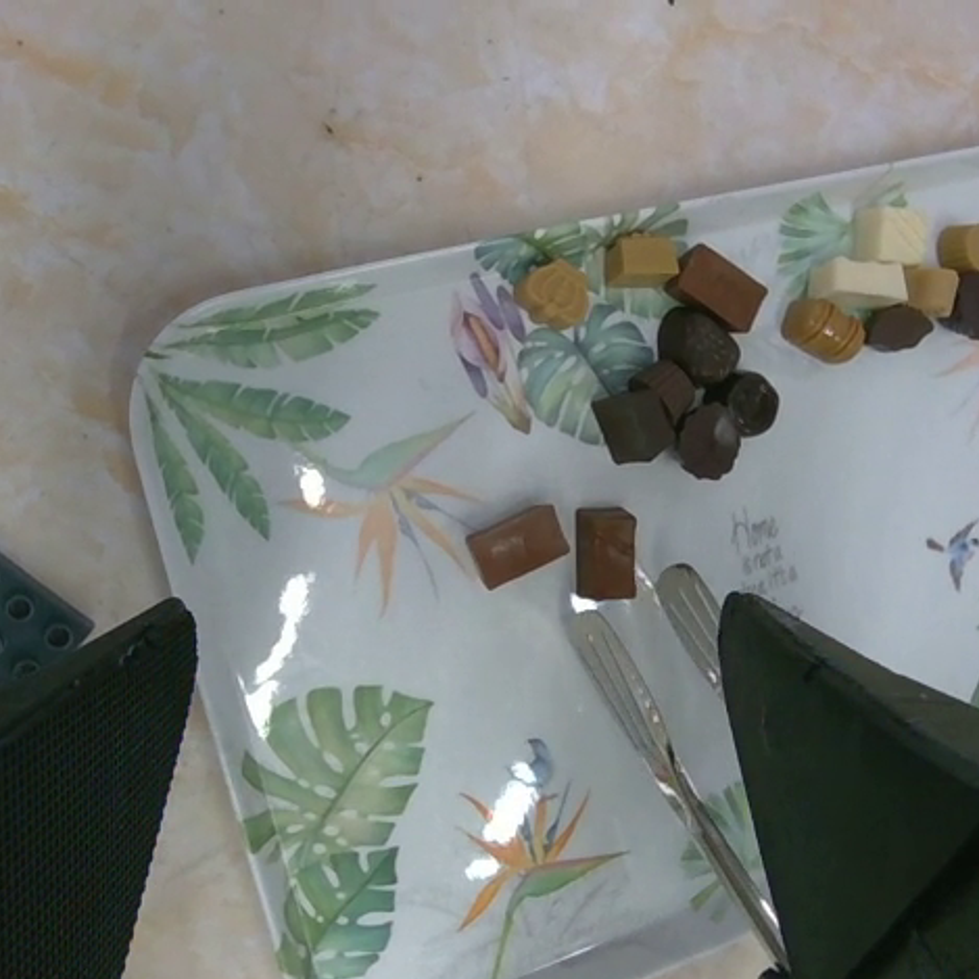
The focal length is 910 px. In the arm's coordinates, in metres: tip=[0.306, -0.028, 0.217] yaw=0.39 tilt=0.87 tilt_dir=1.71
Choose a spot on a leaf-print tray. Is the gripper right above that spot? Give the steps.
Leaf-print tray: at (360, 416)
Going straight down, the gripper lands at: (310, 535)
Offset right in the picture ≈ 0.018 m
Offset up in the picture ≈ 0.044 m
Picture right, in the arm's axes = (cos(yaw), sin(yaw)) = (cos(0.39), sin(0.39)) = (0.925, 0.380)
Picture up, in the arm's axes = (-sin(yaw), cos(yaw)) = (-0.380, 0.925)
Move = offset right × picture right + offset up × picture up = 0.018 × (0.925, 0.380) + 0.044 × (-0.380, 0.925) = (0.000, 0.048) m
Goal = tip + move = (0.306, -0.028) + (0.000, 0.048) = (0.306, 0.020) m
Length of the move = √(0.000² + 0.048²) = 0.048 m
Lined up (within 0.02 m)? 0.048 ≥ 0.02, so no
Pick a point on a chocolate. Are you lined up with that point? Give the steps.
Chocolate: at (512, 547)
Going straight down, the gripper lands at: (310, 535)
Offset right in the picture ≈ 0.073 m
Offset up in the picture ≈ -0.005 m
Picture right, in the arm's axes = (cos(yaw), sin(yaw)) = (cos(0.39), sin(0.39)) = (0.925, 0.380)
Picture up, in the arm's axes = (-sin(yaw), cos(yaw)) = (-0.380, 0.925)
Move = offset right × picture right + offset up × picture up = 0.073 × (0.925, 0.380) + (-0.005) × (-0.380, 0.925) = (0.069, 0.023) m
Goal = tip + move = (0.306, -0.028) + (0.069, 0.023) = (0.375, -0.005) m
Length of the move = √(0.069² + 0.023²) = 0.073 m
Lined up (within 0.02 m)? 0.073 ≥ 0.02, so no
